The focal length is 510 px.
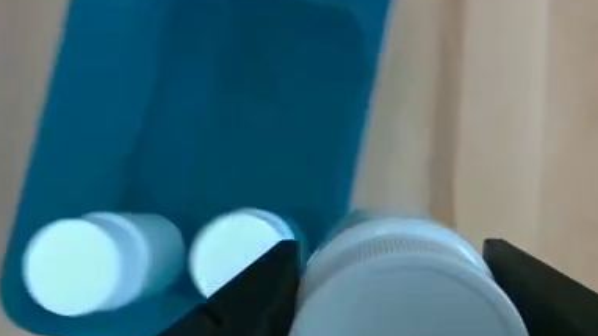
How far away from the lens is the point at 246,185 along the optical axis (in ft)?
0.88

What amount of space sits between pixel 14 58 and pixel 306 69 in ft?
0.51

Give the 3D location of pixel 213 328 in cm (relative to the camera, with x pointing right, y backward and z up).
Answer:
(-1.1, -6.9, -2.2)

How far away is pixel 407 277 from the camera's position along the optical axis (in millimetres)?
71

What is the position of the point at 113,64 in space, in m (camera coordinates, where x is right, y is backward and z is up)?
(-0.082, -0.239, 0.046)

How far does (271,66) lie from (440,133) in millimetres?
95

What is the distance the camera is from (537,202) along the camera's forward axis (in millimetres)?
251

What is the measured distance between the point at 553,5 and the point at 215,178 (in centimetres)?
20.1

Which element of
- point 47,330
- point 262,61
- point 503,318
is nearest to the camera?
point 503,318

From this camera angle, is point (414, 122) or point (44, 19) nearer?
point (414, 122)

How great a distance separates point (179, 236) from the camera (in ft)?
0.86

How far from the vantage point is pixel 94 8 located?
22.2cm

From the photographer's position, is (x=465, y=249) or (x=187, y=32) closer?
(x=465, y=249)

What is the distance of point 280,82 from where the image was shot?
0.27 m

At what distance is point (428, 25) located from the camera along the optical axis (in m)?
0.27

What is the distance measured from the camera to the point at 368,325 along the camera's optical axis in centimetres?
7.1

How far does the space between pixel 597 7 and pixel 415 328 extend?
26.0cm

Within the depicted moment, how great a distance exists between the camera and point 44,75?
285 mm

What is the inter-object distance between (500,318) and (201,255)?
0.457 ft

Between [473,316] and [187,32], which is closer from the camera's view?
[473,316]

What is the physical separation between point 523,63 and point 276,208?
0.494 ft

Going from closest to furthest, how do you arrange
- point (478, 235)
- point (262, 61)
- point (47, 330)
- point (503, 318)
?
1. point (503, 318)
2. point (47, 330)
3. point (478, 235)
4. point (262, 61)

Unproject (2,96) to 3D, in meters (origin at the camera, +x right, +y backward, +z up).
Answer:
(-0.155, -0.286, 0.038)
